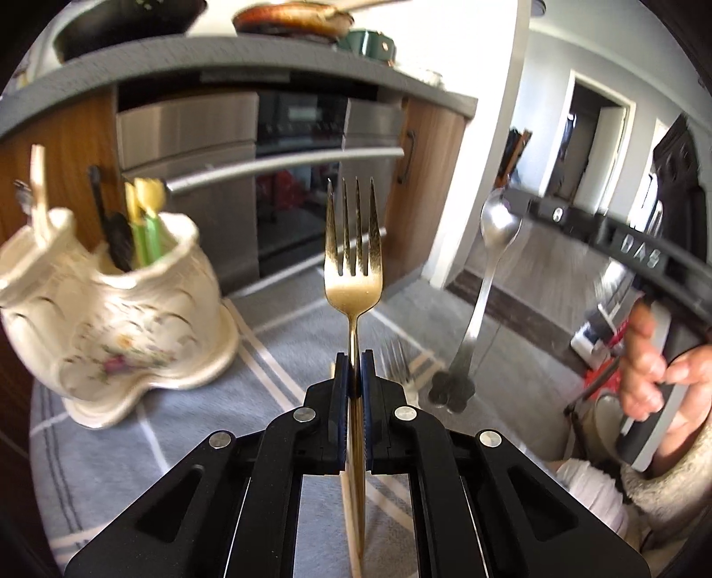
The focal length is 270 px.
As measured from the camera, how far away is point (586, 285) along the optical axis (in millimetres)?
1611

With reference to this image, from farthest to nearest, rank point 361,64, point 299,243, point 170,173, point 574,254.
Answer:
point 574,254 → point 299,243 → point 361,64 → point 170,173

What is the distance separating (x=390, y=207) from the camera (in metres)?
0.731

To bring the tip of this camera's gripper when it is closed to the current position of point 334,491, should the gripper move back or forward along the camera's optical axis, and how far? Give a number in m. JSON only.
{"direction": "forward", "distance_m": 0.019}

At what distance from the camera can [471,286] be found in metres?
1.293

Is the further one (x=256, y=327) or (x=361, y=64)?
(x=361, y=64)

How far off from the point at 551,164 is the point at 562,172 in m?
1.550

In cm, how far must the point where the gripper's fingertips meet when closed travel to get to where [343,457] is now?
6.5

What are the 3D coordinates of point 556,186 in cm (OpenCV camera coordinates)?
(347.6, -186.0, 353.4)

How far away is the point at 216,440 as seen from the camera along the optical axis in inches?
2.51

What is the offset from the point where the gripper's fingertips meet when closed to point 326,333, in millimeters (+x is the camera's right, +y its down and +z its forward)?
(-28, 3, 128)

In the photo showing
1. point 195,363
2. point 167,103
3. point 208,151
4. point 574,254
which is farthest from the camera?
point 574,254

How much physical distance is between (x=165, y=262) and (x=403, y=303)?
3.385 feet

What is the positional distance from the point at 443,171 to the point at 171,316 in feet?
3.156

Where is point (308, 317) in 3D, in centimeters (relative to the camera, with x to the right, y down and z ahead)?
(-4.8, 2.3, 27.1)

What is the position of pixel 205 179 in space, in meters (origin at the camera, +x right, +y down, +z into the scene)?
(-0.184, -0.140, 0.279)

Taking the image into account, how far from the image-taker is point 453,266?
1.193 m

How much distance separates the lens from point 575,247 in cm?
226.6

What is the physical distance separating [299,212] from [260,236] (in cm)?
9.2

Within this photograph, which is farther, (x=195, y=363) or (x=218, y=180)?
(x=218, y=180)

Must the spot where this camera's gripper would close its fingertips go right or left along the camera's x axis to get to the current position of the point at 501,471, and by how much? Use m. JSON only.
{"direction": "right", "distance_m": 0.038}

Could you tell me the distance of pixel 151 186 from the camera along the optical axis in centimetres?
14.8

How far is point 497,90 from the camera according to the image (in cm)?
66.6

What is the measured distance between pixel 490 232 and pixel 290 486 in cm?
16.9

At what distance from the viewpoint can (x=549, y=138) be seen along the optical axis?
2.212 meters

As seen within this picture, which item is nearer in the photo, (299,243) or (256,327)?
(256,327)
